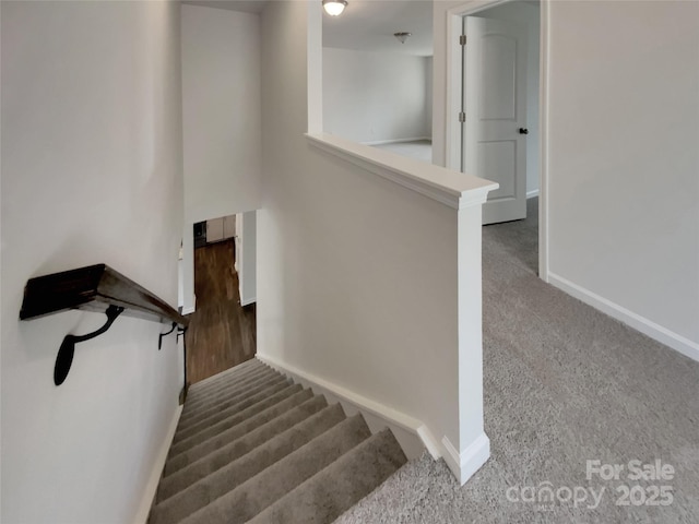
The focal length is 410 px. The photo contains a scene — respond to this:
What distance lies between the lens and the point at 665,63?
1.91 meters

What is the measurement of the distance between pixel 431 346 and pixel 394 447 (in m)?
0.53

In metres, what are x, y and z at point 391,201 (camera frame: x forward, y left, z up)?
(1.61, -0.17, 0.24)

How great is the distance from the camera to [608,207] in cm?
225

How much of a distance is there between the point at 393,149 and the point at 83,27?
6982 mm

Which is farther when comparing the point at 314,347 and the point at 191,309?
the point at 191,309

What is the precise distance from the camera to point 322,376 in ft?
8.88

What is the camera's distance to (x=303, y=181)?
8.98 ft

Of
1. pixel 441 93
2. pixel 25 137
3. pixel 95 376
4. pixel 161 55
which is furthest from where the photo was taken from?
pixel 441 93

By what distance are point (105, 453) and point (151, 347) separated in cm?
90

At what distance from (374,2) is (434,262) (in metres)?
4.18

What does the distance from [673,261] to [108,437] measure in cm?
247

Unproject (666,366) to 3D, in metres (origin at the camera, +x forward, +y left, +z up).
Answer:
(1.92, -1.50, -0.49)

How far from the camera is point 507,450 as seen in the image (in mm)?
1479

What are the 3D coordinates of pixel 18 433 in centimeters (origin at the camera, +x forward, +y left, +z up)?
(70, 57, -30)

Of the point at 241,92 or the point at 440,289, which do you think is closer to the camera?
the point at 440,289

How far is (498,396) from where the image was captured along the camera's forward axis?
1747 millimetres

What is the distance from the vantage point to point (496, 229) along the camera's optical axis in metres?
3.66

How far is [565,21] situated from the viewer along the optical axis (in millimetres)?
2369

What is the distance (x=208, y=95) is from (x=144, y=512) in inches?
129

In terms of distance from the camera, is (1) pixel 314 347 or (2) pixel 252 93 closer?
(1) pixel 314 347

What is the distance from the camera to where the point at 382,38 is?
21.6 ft

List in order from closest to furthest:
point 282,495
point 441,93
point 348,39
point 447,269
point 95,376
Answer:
point 95,376 → point 447,269 → point 282,495 → point 441,93 → point 348,39
